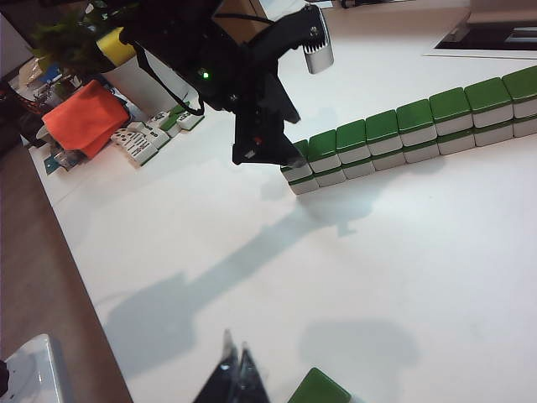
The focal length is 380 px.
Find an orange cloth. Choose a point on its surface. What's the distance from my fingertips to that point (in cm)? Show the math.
Where the fingertips would meet: at (237, 349), depth ≈ 9.6 cm
Orange cloth: at (82, 122), depth ≈ 85.9 cm
Forward = object depth − fingertip depth = 85.9 − 9.6 = 76.3 cm
Right of the fingertips ≈ -41.8 cm
Down from the fingertips ≈ -21.2 cm
Straight-line distance = √(forward² + right² + down²) = √(76.3² + (-41.8)² + (-21.2)²) = 89.5 cm
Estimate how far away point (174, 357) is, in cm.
37.8
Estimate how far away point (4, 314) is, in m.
1.968
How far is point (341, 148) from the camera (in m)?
0.406
